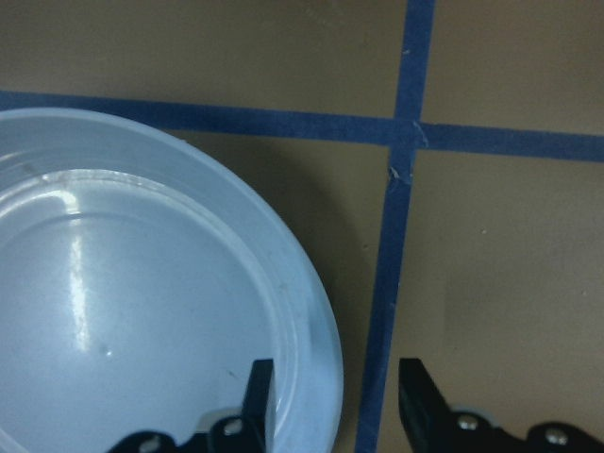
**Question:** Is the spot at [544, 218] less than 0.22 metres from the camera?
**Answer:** Yes.

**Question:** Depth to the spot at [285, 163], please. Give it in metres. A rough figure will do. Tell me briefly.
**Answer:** 0.17 metres or so.

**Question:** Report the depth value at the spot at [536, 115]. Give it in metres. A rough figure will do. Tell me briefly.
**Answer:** Somewhere near 0.16 metres.

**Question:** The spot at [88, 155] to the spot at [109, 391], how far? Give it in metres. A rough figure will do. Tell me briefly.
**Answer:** It comes to 0.10 metres.

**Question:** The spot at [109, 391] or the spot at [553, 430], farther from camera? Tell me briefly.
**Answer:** The spot at [109, 391] is further.

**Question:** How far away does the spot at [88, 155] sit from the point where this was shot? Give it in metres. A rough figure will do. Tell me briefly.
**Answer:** Maybe 0.16 metres.

